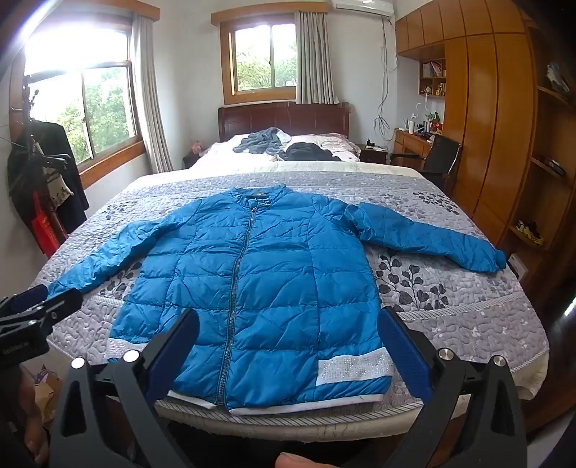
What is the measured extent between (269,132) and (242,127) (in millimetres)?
561

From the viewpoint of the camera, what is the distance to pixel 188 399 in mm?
213

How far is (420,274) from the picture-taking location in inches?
15.39

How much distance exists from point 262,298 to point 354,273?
6.38 inches

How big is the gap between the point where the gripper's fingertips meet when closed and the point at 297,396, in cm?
17.5

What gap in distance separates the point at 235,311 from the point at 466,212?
1.97 m

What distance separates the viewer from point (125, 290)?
0.38 m

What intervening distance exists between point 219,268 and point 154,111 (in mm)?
2460

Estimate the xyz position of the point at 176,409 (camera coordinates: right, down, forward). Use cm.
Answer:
(-15.1, 22.3, 21.1)

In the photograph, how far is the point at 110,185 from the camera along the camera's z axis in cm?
148.9

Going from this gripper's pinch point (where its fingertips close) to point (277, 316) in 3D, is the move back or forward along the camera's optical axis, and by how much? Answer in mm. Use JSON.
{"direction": "forward", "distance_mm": 178}

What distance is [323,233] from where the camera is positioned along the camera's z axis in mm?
477

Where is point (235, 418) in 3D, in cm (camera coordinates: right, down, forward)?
(-6.5, 21.8, 21.2)

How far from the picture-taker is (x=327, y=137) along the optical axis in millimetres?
2556

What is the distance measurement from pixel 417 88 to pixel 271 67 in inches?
86.95

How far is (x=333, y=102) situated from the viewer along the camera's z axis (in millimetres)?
2532

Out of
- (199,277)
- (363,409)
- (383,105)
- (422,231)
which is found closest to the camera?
(363,409)

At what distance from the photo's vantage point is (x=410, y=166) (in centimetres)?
215.8

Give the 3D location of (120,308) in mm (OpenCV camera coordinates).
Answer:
(-341, 127, 344)

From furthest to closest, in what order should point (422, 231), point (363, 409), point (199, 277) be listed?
1. point (422, 231)
2. point (199, 277)
3. point (363, 409)

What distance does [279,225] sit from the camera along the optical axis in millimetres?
519

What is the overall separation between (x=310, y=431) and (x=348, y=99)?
11.168 feet

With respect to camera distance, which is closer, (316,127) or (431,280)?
(431,280)

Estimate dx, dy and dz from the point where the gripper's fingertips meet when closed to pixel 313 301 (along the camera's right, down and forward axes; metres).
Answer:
(0.039, 0.048, 0.200)

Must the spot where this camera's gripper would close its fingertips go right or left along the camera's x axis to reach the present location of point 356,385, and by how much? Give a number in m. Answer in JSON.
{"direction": "right", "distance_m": 0.084}

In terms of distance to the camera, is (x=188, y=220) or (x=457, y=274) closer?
(x=457, y=274)
